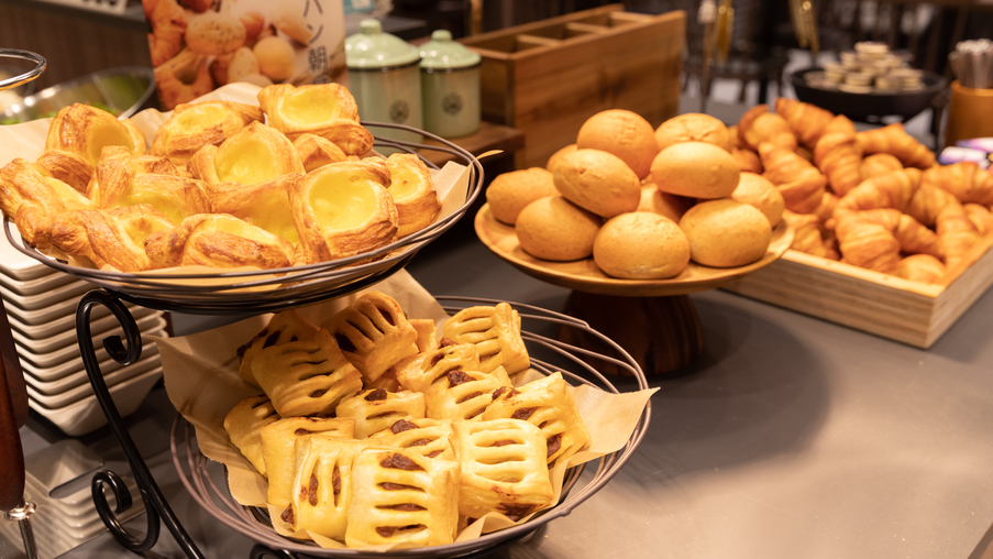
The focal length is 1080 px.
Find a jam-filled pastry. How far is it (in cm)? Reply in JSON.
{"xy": [218, 244], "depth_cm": 61.7}
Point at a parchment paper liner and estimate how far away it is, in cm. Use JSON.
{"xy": [222, 390], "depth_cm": 75.3}
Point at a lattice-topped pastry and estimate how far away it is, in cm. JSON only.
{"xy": [403, 500], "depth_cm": 62.6}
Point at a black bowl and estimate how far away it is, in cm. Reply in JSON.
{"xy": [869, 100], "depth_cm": 153.5}
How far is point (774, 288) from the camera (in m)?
1.11
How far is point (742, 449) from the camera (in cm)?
88.7
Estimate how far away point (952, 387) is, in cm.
97.5
